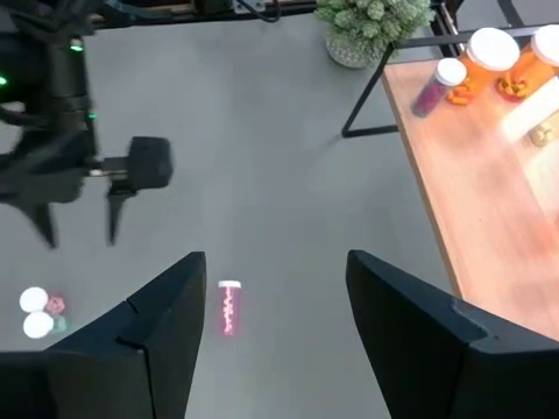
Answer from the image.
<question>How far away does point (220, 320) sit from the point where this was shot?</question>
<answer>About 45.0 cm</answer>
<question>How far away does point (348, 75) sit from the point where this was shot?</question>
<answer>About 60.0 cm</answer>
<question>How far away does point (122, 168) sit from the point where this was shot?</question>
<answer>About 33.9 cm</answer>
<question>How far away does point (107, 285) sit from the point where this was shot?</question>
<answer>About 44.8 cm</answer>
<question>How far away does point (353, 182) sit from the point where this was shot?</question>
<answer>About 53.6 cm</answer>
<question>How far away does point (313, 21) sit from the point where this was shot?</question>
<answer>About 63.3 cm</answer>
